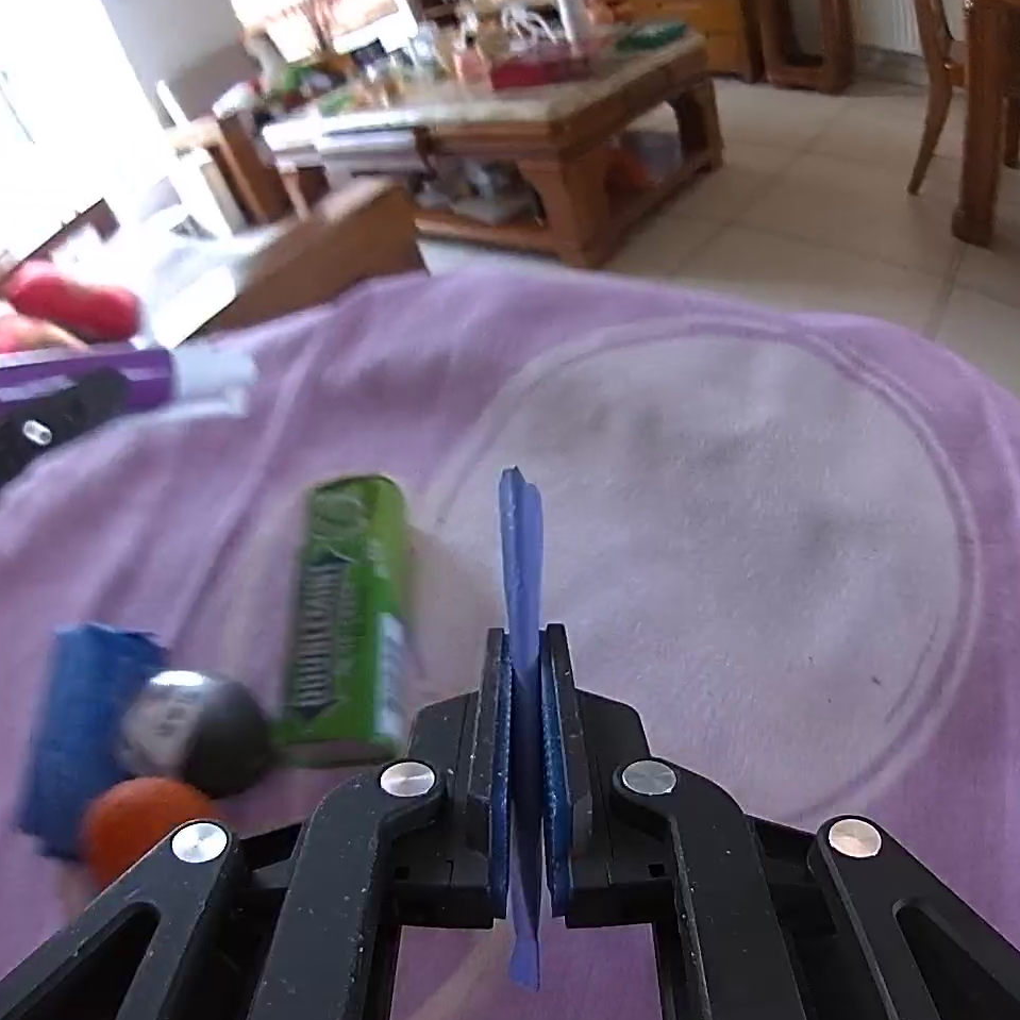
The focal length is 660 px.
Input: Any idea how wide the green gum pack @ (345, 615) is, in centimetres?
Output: approx. 3.1 centimetres
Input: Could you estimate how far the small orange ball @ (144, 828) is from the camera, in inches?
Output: approx. 4.6 inches
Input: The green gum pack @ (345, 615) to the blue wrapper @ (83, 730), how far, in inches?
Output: approx. 3.4 inches
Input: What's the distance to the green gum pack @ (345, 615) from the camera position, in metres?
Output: approx. 0.159 metres
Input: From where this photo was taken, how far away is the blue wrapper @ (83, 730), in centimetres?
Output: approx. 14.6 centimetres
